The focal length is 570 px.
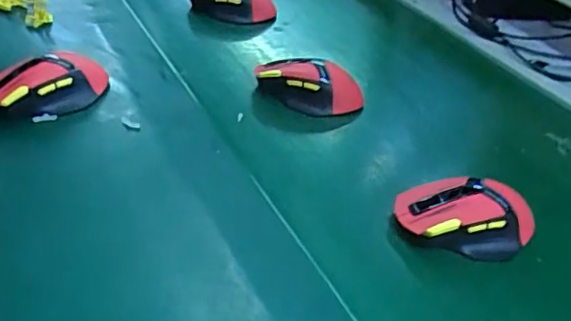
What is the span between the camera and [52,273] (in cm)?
42.2

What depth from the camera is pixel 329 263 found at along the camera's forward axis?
45.2 cm

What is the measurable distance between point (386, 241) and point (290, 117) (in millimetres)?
189

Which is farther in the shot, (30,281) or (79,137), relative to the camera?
(79,137)

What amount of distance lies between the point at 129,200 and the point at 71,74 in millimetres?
153

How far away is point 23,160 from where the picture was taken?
511mm

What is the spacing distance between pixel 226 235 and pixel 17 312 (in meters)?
0.158

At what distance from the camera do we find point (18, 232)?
1.481 feet

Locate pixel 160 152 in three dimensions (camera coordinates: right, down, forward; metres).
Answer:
(-0.116, -0.008, 0.533)

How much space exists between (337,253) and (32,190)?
26.2 cm

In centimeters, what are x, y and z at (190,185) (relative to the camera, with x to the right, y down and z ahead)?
(-8.3, 2.2, 50.5)

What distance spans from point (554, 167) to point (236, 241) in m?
0.342

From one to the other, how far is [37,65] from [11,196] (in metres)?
0.133

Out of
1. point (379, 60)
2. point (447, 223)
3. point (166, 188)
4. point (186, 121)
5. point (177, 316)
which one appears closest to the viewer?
point (177, 316)

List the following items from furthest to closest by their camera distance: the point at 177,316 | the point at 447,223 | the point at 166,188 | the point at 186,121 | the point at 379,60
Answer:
1. the point at 379,60
2. the point at 186,121
3. the point at 166,188
4. the point at 447,223
5. the point at 177,316

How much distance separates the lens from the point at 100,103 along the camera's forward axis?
0.568 meters

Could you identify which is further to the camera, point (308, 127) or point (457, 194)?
point (308, 127)

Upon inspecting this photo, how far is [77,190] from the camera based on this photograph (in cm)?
49.2

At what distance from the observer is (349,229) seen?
1.536ft

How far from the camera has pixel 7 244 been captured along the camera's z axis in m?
0.442

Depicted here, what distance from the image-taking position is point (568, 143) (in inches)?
23.81

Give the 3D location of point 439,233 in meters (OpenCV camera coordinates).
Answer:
(0.120, 0.057, 0.449)

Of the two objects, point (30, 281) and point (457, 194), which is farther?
point (457, 194)
